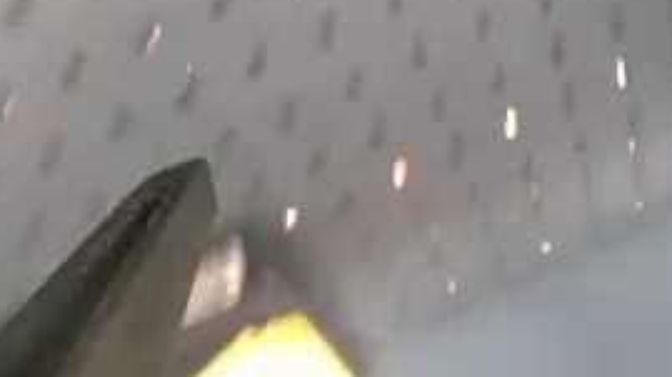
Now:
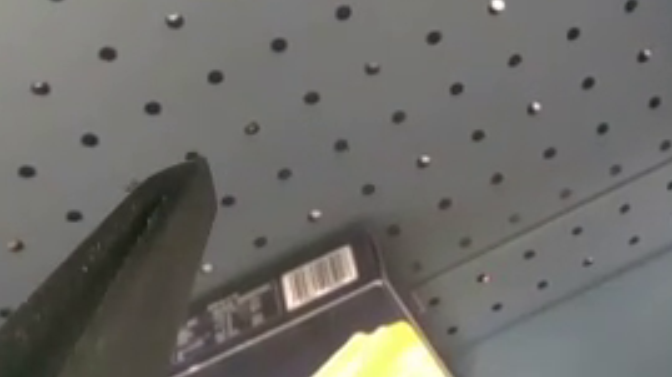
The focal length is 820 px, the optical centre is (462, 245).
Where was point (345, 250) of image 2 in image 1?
[236, 246]
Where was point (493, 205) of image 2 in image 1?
[396, 202]
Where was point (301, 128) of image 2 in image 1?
[182, 120]
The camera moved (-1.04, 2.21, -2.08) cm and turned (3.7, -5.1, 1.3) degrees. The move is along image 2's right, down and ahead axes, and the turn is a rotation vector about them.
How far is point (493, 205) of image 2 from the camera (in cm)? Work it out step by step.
Same point in image 1: (396, 202)
Lens distortion: small
Corrected for the turn = (396, 202) rotated by (-3.7, 5.1, -1.3) degrees = (469, 256)
Parallax in y = 256 - 205 = 51 px
Pixels from centre = 256 - 245 = 11 px
Depth = (focal length * move down - pixels from centre * move ahead) / parallax = (820 * 2.21 - 11 * (-2.08)) / 51 = (1812.2 - (-22.88)) / 51 = 1835.08 / 51 = 36.0 cm
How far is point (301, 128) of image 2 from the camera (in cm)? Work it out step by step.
Same point in image 1: (182, 120)
Lens distortion: small
Corrected for the turn = (182, 120) rotated by (-3.7, 5.1, -1.3) degrees = (261, 182)
Parallax in y = 182 - 128 = 54 px
Pixels from centre = 182 - 245 = -63 px
Depth = (focal length * move down - pixels from centre * move ahead) / parallax = (820 * 2.21 - (-63) * (-2.08)) / 54 = (1812.2 - 131.04) / 54 = 1681.16 / 54 = 31.1 cm
